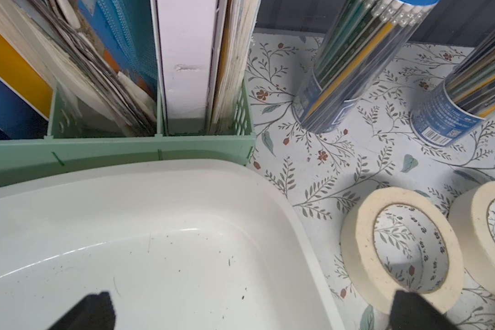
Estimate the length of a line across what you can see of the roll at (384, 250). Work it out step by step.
Actual span ≈ 11.9 cm
Endpoints: (341, 252), (459, 248)
Span in the image = sqrt((459 - 341)^2 + (252 - 248)^2) = 118 px
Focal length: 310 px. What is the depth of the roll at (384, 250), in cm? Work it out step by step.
Distance from the camera = focal length * actual span / span in the image = 310 * 11.9 / 118 = 31.3 cm
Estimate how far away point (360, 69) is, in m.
0.292
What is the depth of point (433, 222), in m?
0.318
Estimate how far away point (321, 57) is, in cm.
32.1
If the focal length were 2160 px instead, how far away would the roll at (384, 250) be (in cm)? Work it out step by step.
Distance from the camera = focal length * actual span / span in the image = 2160 * 11.9 / 118 = 217.8 cm
